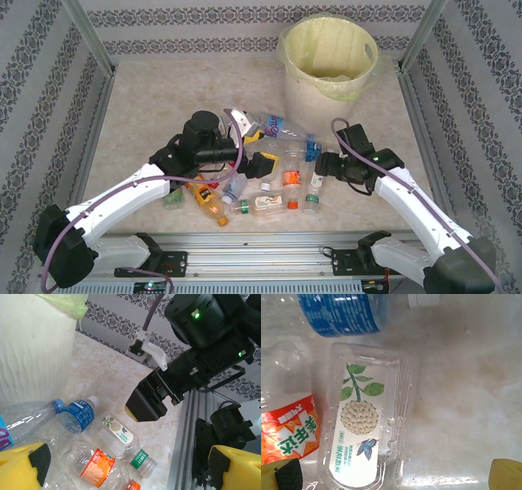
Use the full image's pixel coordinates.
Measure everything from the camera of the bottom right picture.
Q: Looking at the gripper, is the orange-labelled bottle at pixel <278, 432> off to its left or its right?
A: left
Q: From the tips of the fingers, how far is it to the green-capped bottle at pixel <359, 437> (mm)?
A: ~61 millimeters
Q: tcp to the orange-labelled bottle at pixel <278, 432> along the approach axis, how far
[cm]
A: ~6.7 centimeters
